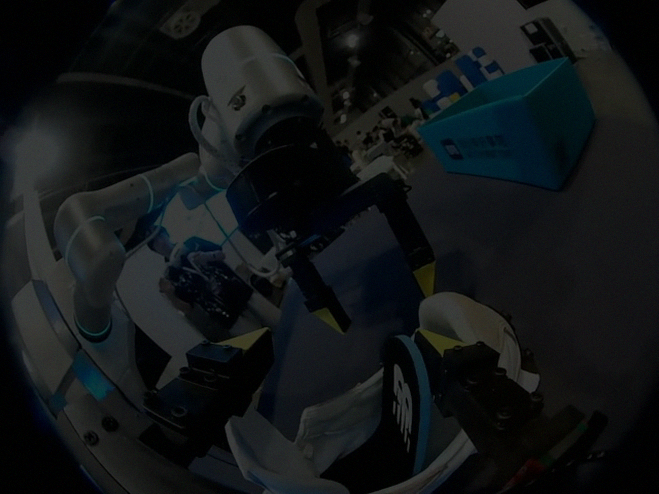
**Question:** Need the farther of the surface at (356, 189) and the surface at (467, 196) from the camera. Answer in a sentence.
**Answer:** The surface at (467, 196) sits farther back.

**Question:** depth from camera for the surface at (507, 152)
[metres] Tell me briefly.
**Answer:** Maybe 0.241 meters.

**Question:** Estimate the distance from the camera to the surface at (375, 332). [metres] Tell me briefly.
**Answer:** Looks like 0.295 meters.

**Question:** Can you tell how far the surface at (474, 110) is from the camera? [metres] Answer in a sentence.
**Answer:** I'd say 0.236 meters.

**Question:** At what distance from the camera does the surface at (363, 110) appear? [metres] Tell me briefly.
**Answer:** Roughly 6.118 meters from the viewpoint.

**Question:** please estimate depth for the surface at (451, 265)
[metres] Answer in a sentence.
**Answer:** I'd estimate 0.279 meters.

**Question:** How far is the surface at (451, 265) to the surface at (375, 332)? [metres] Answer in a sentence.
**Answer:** I'd say 0.145 meters.

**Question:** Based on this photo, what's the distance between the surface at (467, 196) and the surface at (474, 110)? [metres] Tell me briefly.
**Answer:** approx 0.173 meters

